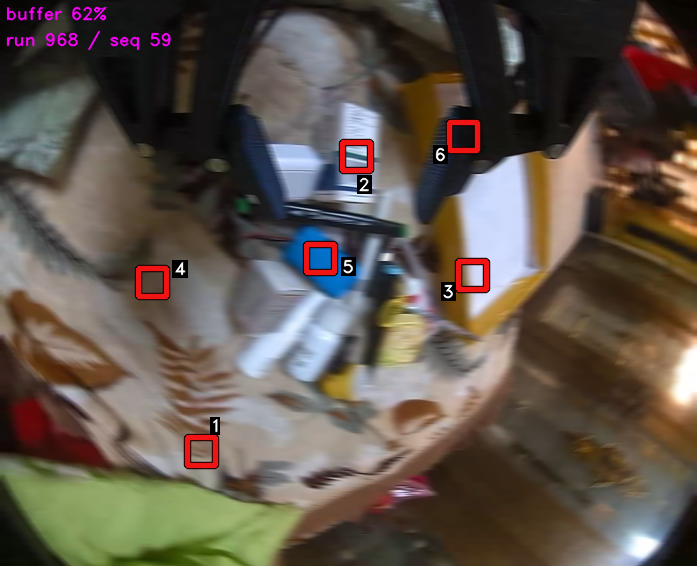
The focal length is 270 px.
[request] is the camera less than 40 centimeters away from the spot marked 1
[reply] yes
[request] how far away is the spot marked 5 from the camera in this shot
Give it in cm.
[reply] Looks like 22.6 centimeters.
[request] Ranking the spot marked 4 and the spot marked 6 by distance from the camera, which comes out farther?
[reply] I'd go with the spot marked 4.
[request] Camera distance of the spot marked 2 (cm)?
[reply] Its depth is about 18.3 centimeters.
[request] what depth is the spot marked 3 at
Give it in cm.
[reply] Depth: 35.2 centimeters.
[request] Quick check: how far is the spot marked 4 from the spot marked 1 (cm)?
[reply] Around 18.6 centimeters, point to point.
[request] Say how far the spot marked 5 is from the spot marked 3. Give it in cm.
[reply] 23.4 centimeters or so.
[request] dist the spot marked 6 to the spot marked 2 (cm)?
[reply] They're about 12.9 centimeters apart.
